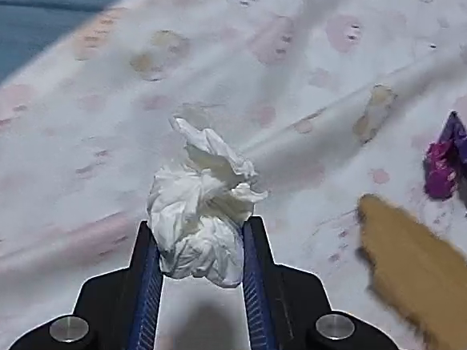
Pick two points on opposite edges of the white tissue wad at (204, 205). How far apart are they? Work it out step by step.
Real size ≈ 3.8 cm
Endpoints: (182, 277), (224, 141)
Size in the image = √((224 − 182)² + (277 − 141)²) = 142 px
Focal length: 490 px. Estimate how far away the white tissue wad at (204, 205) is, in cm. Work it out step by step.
Distance = focal length × real size / size in the image = 490 × 3.8 / 142 = 13.1 cm
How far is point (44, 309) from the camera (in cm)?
18.6
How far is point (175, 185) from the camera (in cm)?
12.7
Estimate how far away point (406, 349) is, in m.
0.177
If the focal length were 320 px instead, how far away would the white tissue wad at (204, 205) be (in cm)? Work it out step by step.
Distance = focal length × real size / size in the image = 320 × 3.8 / 142 = 8.6 cm
